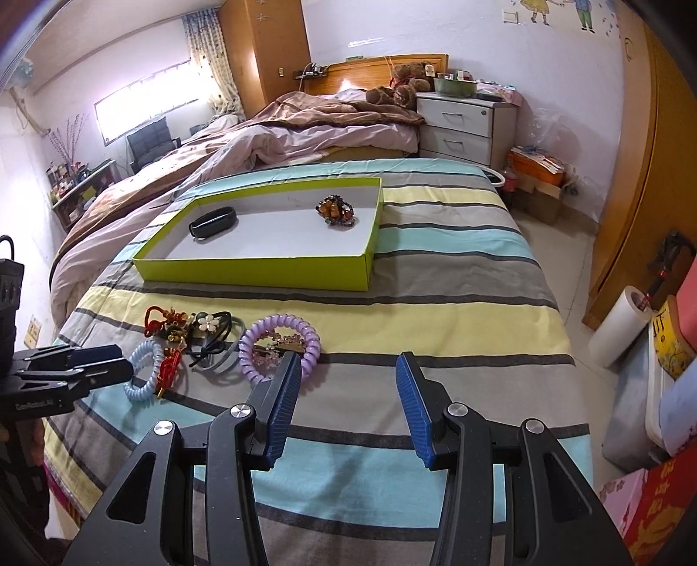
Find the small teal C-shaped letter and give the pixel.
No small teal C-shaped letter visible.

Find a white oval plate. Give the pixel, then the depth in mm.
Not found.

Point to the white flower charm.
(x=210, y=323)

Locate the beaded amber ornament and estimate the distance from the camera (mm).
(x=336, y=211), 269 mm

